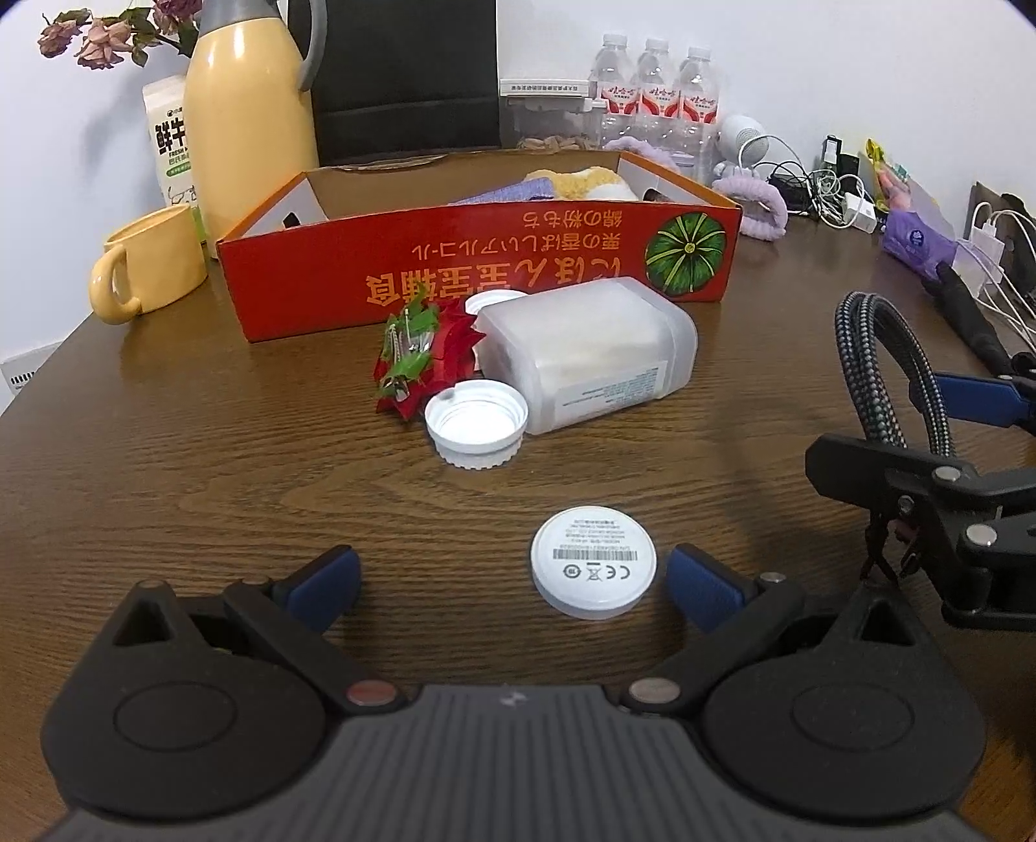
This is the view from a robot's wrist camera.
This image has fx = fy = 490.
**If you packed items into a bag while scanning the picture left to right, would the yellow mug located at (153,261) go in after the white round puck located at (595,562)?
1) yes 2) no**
2) no

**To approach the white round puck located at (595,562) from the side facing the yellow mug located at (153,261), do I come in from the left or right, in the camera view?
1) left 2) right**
1) left

